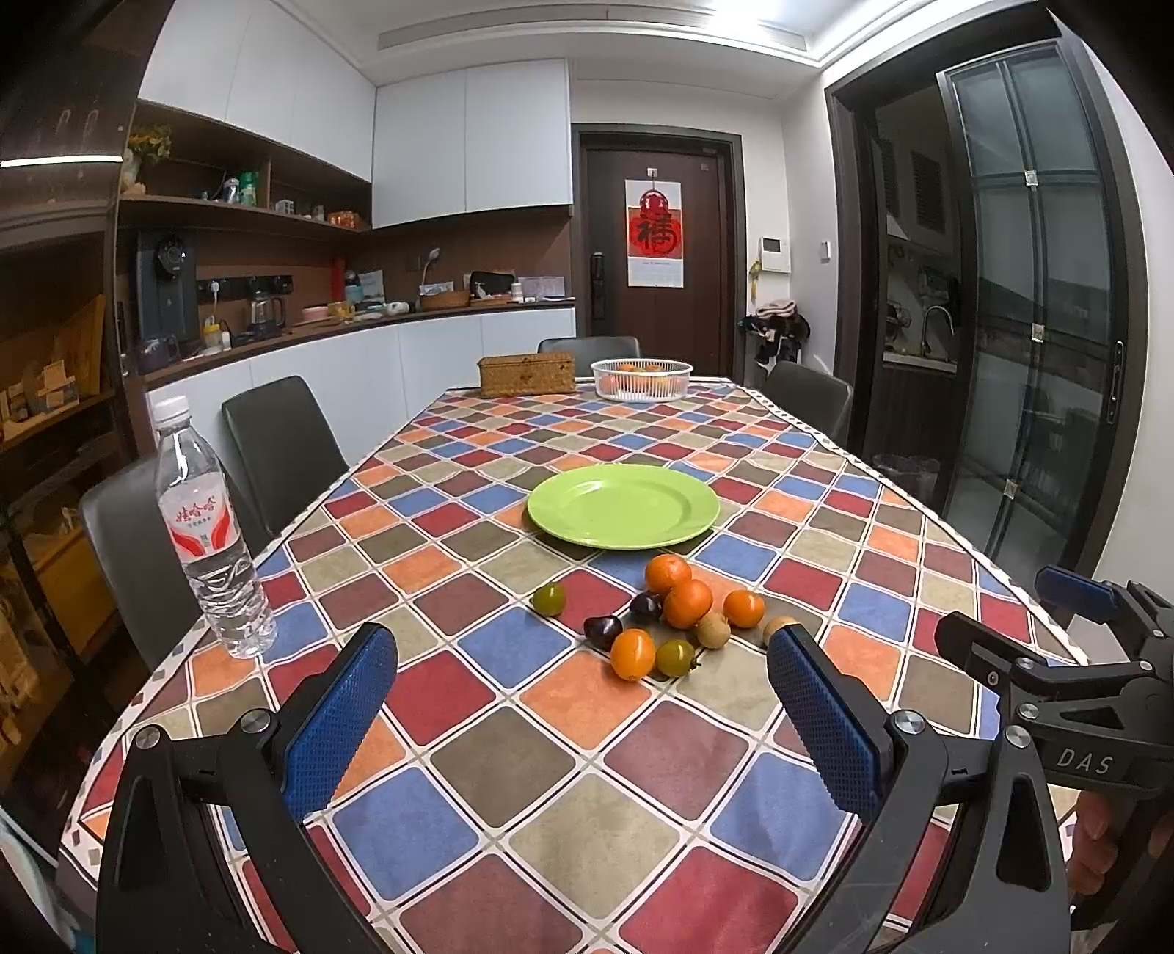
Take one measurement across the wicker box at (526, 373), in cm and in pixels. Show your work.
Real size ~ 24.6 cm
Edges: (480, 377), (573, 371)
Apparent size = sqrt((573 - 480)**2 + (377 - 371)**2) = 93 px
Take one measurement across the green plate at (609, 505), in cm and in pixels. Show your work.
Real size ~ 21.6 cm
Edges: (527, 507), (718, 507)
Apparent size = 718 - 527 = 191 px
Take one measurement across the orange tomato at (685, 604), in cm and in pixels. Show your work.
Real size ~ 4.2 cm
Edges: (667, 623), (706, 584)
Apparent size = sqrt((706 - 667)**2 + (623 - 584)**2) = 55 px
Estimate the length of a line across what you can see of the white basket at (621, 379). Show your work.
Real size ~ 23.5 cm
Edges: (594, 380), (688, 380)
Apparent size = 688 - 594 = 94 px
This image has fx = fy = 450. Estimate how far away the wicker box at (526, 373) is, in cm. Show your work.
Depth = focal length * real size / apparent size = 450 * 24.6 / 93 = 119.0 cm
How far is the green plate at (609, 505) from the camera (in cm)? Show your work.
Depth = focal length * real size / apparent size = 450 * 21.6 / 191 = 50.9 cm
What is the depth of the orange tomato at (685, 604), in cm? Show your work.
Depth = focal length * real size / apparent size = 450 * 4.2 / 55 = 34.4 cm
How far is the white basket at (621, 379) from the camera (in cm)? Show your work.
Depth = focal length * real size / apparent size = 450 * 23.5 / 94 = 112.5 cm
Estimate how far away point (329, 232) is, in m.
1.645
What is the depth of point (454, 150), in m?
1.643
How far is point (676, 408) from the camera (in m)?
1.005
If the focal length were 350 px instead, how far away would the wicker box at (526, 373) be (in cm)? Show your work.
Depth = focal length * real size / apparent size = 350 * 24.6 / 93 = 92.6 cm
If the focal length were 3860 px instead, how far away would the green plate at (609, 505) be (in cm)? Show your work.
Depth = focal length * real size / apparent size = 3860 * 21.6 / 191 = 436.5 cm
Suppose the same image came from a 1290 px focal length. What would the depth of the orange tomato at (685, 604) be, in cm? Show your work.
Depth = focal length * real size / apparent size = 1290 * 4.2 / 55 = 98.5 cm
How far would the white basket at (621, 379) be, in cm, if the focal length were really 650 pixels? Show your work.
Depth = focal length * real size / apparent size = 650 * 23.5 / 94 = 162.5 cm
